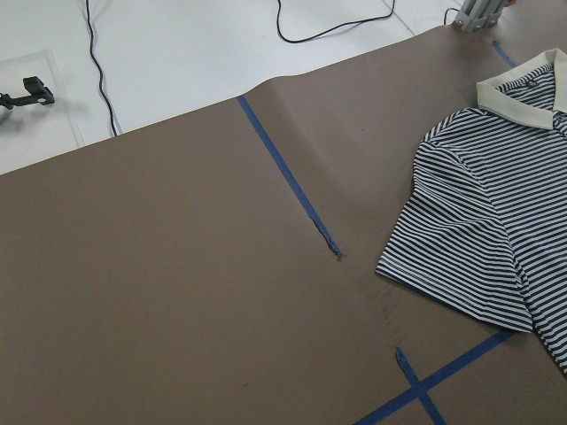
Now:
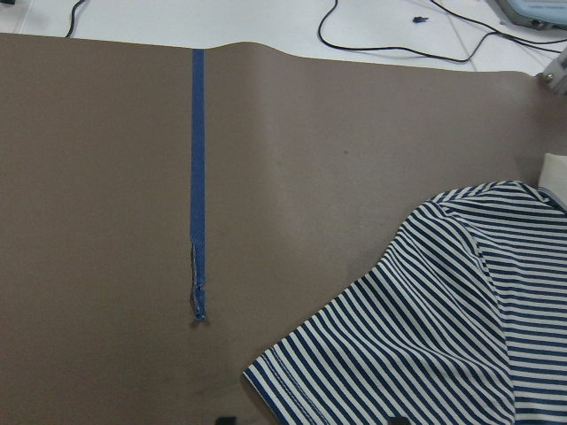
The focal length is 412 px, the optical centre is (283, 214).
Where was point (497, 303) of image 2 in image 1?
[480, 184]
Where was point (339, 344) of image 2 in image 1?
[413, 238]
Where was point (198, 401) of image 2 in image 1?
[362, 291]
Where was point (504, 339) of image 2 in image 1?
[490, 202]
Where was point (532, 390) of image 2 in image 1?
[512, 221]
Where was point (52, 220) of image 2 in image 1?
[235, 237]
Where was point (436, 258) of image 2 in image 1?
[439, 173]
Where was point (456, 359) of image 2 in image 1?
[471, 222]
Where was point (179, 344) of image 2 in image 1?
[338, 271]
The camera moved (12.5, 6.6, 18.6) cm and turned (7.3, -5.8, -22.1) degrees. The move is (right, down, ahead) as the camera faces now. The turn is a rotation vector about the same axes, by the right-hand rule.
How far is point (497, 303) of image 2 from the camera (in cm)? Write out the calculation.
Same point in image 1: (480, 184)
Lens distortion: small
Corrected for the turn = (480, 184) rotated by (-7.3, 5.8, 22.1) degrees = (522, 325)
Disparity in x = 522 - 497 = 25 px
Pixels from centre = 522 - 283 = 239 px
Depth = (focal length * move right - pixels from centre * move ahead) / disparity = (412 * 12.5 - 239 * 18.6) / 25 = (5150 - 4445.4) / 25 = 704.6 / 25 = 28.2 cm
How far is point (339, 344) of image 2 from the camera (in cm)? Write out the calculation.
Same point in image 1: (413, 238)
Lens distortion: small
Corrected for the turn = (413, 238) rotated by (-7.3, 5.8, 22.1) degrees = (433, 351)
Disparity in x = 433 - 339 = 94 px
Pixels from centre = 433 - 283 = 150 px
Depth = (focal length * move right - pixels from centre * move ahead) / disparity = (412 * 12.5 - 150 * 18.6) / 94 = (5150 - 2790) / 94 = 2360 / 94 = 25.1 cm
